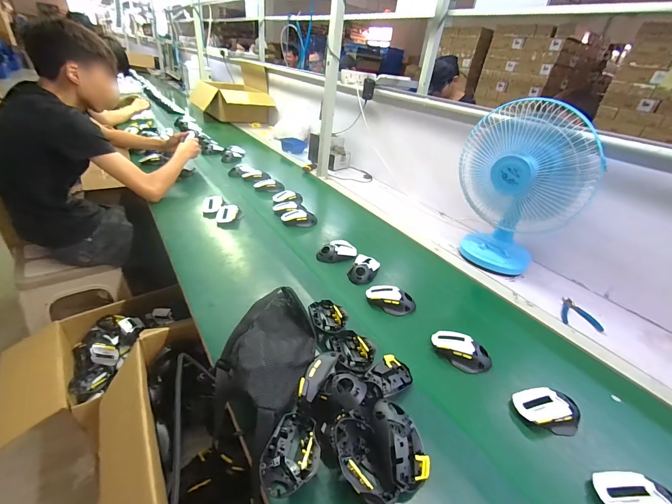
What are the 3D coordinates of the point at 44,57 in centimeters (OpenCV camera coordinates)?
(-84.3, -56.4, 91.4)

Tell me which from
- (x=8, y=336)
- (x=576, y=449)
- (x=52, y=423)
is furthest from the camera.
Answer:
(x=8, y=336)

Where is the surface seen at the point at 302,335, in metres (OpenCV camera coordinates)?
(-0.068, 0.168, 0.638)

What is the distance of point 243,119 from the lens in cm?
212.1

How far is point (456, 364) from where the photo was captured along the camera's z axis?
61.6cm

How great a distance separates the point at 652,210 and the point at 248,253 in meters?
1.01

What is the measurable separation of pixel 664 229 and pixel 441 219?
57.3 centimetres

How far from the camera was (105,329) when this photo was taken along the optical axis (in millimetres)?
1020

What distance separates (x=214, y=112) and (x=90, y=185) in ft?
3.41

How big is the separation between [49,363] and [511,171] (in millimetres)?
1290

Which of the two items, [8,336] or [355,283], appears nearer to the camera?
[355,283]

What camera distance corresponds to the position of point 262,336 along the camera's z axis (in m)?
0.55

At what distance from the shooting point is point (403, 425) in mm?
457

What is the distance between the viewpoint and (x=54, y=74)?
94.0 cm

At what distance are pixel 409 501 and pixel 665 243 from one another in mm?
862

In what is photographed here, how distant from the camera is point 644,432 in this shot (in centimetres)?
55.3

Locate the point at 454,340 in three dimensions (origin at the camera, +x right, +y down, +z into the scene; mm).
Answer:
(242, 181, 644)

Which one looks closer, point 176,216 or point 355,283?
point 355,283

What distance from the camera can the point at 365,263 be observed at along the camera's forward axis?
32.35 inches

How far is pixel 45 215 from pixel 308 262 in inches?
34.27

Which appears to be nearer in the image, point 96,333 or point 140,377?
point 140,377

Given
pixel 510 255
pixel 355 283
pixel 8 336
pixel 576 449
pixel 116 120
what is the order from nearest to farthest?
pixel 576 449, pixel 355 283, pixel 510 255, pixel 8 336, pixel 116 120

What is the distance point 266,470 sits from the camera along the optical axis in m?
0.43
